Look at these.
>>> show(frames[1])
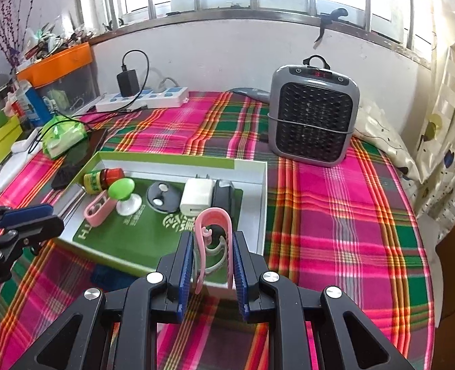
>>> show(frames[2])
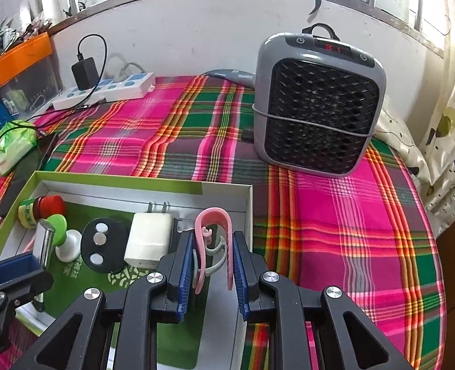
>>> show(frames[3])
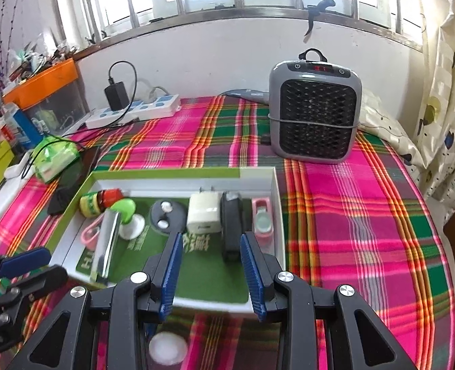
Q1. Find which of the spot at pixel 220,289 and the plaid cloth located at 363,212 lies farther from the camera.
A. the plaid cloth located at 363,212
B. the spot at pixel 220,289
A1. A. the plaid cloth located at 363,212

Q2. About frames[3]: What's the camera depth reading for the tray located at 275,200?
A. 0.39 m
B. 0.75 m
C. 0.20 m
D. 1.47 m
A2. C. 0.20 m

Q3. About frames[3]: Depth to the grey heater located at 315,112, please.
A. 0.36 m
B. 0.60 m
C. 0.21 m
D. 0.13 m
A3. C. 0.21 m

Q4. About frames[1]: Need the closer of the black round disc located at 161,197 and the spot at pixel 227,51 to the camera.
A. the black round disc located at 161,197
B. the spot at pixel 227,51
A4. A. the black round disc located at 161,197

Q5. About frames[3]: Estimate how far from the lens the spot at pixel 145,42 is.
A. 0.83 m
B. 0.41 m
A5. B. 0.41 m

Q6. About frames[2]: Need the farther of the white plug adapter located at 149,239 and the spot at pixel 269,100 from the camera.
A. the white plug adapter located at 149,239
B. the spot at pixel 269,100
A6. B. the spot at pixel 269,100

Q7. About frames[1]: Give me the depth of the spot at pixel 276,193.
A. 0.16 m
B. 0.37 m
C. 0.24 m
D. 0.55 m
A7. C. 0.24 m

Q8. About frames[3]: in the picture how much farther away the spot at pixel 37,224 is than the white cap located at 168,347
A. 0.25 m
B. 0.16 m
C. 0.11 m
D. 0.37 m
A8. C. 0.11 m

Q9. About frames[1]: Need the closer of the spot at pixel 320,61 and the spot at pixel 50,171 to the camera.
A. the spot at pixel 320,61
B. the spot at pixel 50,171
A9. B. the spot at pixel 50,171

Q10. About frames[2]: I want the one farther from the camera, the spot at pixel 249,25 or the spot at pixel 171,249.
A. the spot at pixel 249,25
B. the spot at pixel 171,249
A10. A. the spot at pixel 249,25

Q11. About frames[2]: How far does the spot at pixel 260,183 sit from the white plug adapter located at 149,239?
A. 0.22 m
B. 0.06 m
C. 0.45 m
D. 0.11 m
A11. D. 0.11 m

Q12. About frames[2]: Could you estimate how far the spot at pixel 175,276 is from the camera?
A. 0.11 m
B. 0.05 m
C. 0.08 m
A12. C. 0.08 m

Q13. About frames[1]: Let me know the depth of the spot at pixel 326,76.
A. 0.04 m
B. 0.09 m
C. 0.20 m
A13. C. 0.20 m

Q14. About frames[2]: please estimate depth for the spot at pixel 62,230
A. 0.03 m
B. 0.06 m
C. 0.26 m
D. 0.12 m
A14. D. 0.12 m

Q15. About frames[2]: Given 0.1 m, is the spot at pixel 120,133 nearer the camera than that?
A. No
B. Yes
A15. A. No

